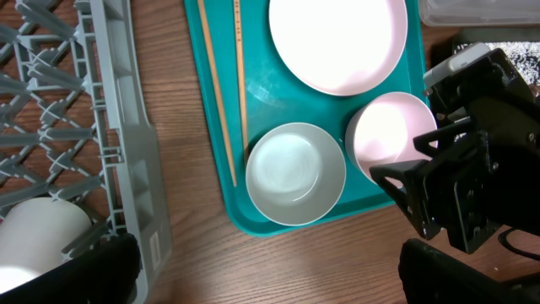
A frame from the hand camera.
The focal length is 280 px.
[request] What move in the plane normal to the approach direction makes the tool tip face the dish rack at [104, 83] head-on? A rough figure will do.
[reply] Left by 14 centimeters, then up by 3 centimeters.
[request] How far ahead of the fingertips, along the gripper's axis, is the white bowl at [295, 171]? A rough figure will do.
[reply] 24 centimeters.
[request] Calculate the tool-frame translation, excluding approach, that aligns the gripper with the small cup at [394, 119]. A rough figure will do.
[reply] Right by 17 centimeters, then down by 5 centimeters.
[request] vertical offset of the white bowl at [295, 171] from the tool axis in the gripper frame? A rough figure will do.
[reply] Down by 11 centimeters.
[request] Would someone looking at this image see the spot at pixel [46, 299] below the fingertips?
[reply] Yep.
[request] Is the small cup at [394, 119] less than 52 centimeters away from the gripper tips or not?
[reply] Yep.
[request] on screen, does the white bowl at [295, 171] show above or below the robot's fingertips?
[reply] Above.
